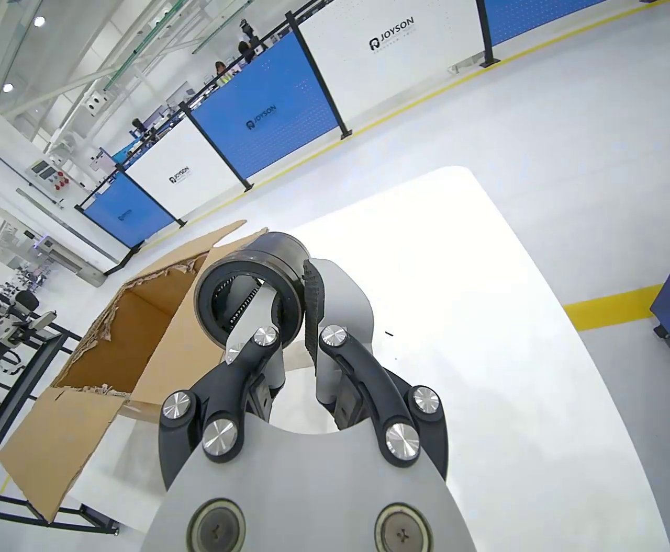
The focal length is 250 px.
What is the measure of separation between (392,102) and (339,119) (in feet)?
1.926

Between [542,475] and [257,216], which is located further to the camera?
[257,216]

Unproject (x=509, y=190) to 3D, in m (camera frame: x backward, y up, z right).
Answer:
(-1.170, 0.425, 0.976)

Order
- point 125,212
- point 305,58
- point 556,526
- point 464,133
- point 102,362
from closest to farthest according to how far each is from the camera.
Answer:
point 556,526 → point 102,362 → point 464,133 → point 305,58 → point 125,212

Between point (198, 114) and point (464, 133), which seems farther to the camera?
point (198, 114)

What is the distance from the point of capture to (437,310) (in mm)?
320

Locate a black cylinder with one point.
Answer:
(250,291)

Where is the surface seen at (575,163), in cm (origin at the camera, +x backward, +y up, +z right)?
(-104.0, 52.8, 123.3)

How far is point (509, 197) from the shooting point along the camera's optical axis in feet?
3.757

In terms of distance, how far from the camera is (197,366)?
0.264 meters

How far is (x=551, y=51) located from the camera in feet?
5.412

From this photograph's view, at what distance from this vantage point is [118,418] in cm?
51.3

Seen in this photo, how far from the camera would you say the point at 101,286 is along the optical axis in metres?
4.108

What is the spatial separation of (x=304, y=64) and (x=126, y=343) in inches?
108.69

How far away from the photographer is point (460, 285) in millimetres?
322

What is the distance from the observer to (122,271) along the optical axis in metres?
4.041

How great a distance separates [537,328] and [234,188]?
373.0cm

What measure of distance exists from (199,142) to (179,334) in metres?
3.355
